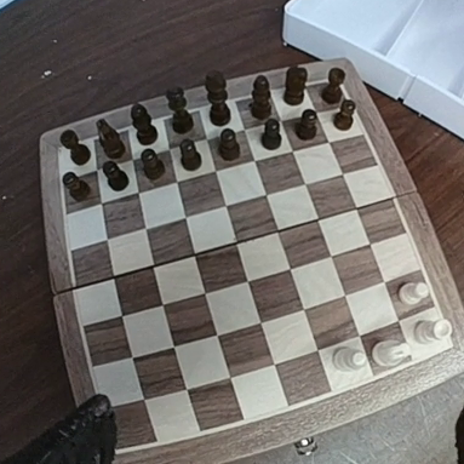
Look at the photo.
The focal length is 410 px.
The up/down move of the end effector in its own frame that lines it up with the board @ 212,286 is 71 mm down.
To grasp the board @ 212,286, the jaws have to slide left.
